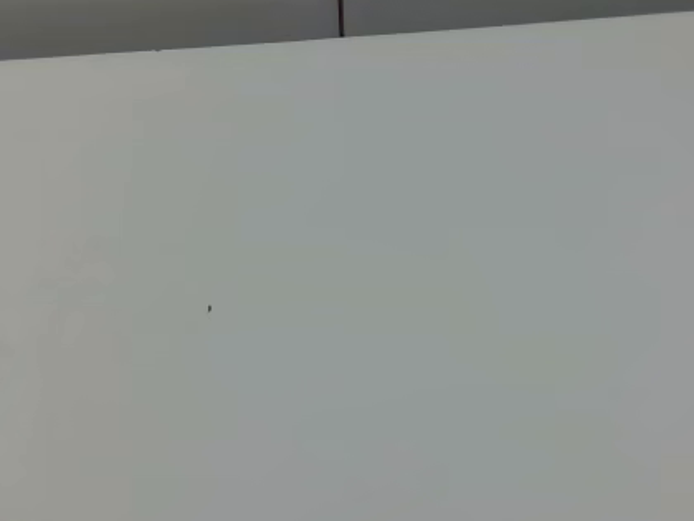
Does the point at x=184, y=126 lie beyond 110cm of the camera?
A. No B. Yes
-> A
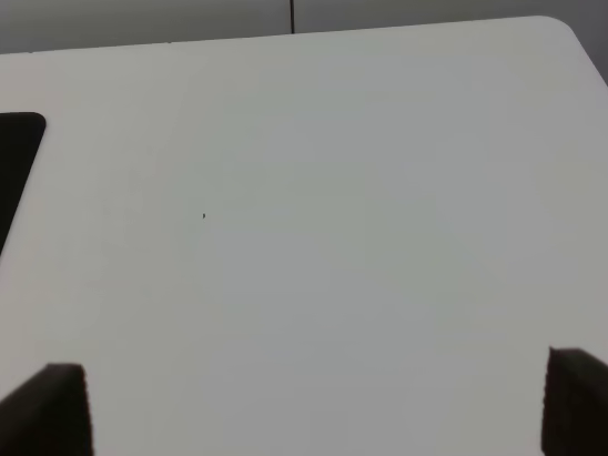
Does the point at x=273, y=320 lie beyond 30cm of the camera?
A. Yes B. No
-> A
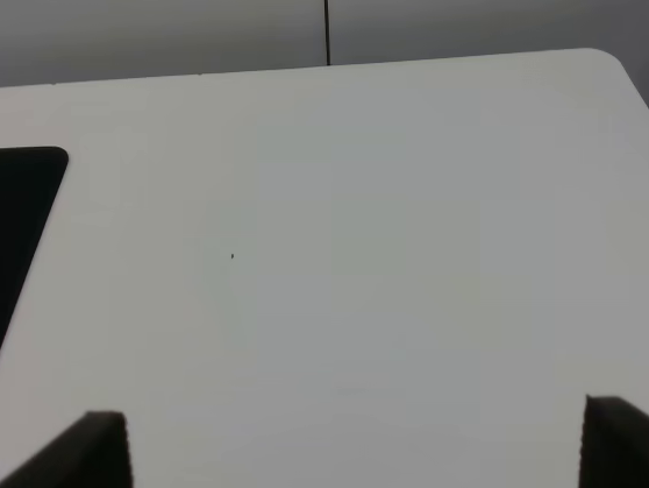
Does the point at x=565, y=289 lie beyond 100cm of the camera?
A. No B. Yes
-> A
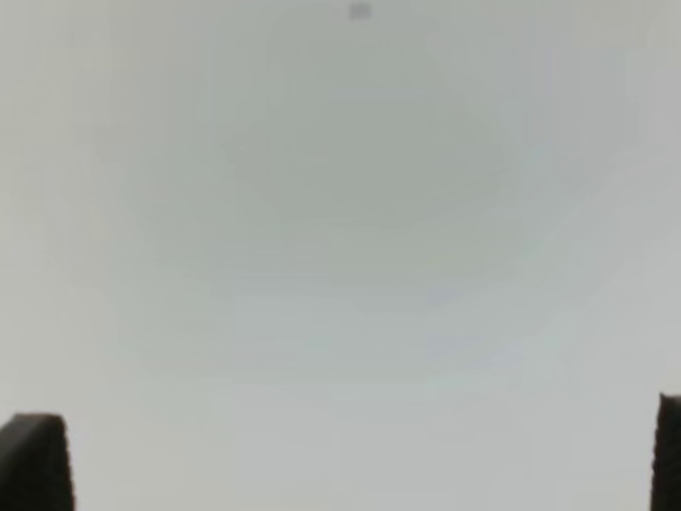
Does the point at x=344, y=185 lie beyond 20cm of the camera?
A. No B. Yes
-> B
